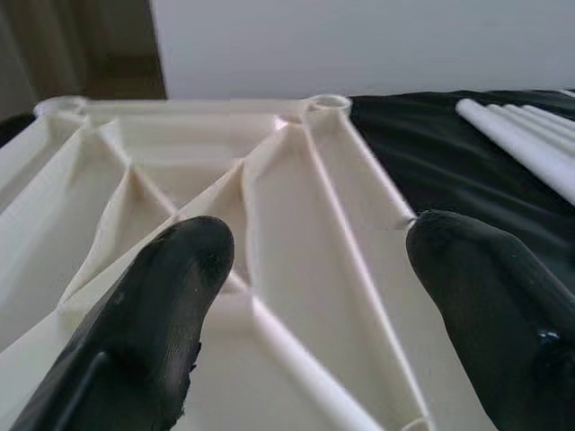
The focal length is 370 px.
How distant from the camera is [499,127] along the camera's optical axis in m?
0.52

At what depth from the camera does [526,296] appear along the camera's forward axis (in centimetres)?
6.1

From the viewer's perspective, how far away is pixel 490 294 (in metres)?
0.07

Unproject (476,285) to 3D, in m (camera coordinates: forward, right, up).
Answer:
(0.071, 0.037, -0.014)

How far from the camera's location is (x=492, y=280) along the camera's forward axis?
6.7cm

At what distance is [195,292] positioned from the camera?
2.99 inches

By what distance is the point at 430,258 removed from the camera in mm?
90

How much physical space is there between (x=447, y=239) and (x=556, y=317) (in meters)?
0.03

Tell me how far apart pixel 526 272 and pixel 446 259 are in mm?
20

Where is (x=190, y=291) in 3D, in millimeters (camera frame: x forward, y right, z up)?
(73, -20, -15)

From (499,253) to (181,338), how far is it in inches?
2.45

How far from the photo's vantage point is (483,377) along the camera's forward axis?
0.230 feet

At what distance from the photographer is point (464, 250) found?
0.250 feet

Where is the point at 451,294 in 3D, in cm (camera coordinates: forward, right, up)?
(8.0, 3.6, -1.7)

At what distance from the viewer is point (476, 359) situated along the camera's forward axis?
0.236 ft
